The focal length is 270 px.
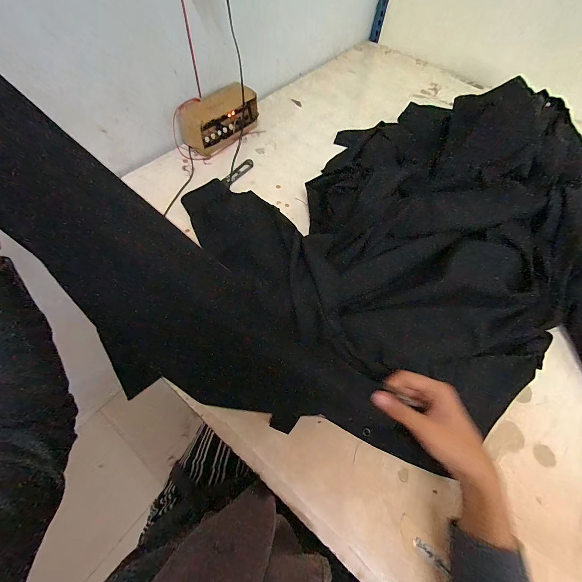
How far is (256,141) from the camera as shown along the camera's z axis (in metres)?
0.662

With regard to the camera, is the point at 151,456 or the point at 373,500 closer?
the point at 373,500

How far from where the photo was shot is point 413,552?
0.325m

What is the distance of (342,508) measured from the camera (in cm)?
34.4

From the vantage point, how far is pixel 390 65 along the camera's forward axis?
2.890ft

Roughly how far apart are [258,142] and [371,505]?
72.9 cm

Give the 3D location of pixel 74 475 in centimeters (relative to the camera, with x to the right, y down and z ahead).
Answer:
(-76.3, 64.8, 96.3)

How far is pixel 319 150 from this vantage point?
2.197ft

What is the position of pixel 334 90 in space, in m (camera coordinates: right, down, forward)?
(0.126, -0.577, 0.786)

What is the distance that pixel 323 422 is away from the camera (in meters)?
0.386

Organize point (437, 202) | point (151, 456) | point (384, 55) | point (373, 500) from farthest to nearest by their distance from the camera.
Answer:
point (151, 456), point (384, 55), point (437, 202), point (373, 500)

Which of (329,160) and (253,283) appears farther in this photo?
(329,160)

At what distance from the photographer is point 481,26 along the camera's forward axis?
2.659 ft

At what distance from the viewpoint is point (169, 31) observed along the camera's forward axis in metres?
0.506

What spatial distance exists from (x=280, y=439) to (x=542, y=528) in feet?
1.140

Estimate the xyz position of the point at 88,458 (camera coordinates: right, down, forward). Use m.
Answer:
(-0.732, 0.605, 0.988)

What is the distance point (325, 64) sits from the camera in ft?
2.816

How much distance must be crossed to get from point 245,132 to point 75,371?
3.082ft

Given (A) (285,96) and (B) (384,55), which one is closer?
(A) (285,96)

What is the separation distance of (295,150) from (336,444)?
2.060 feet

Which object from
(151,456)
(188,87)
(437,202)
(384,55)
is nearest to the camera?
(437,202)

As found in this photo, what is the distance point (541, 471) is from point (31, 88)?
2.844 ft

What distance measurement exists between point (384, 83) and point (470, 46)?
0.311 metres
